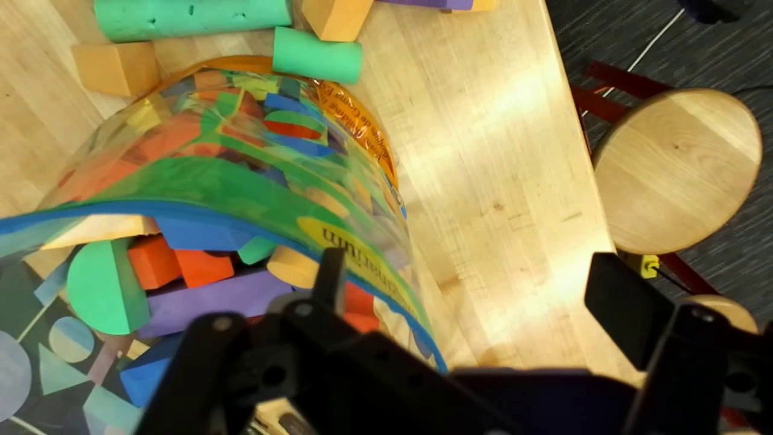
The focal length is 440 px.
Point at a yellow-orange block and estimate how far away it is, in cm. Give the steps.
Location: (116, 65)
Endpoints: (114, 44), (117, 94)
Apparent size = √((117 - 114)² + (94 - 44)²) = 50 px
True size ≈ 3.9 cm
Distance from the camera = focal length · true size / apparent size = 440 · 3.9 / 50 = 34.3 cm
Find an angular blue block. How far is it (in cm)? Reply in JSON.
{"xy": [189, 234], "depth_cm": 33.4}
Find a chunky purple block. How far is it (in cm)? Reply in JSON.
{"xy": [243, 295], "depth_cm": 37.7}
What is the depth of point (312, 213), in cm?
19.6
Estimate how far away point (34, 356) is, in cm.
31.9
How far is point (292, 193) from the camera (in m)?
0.20
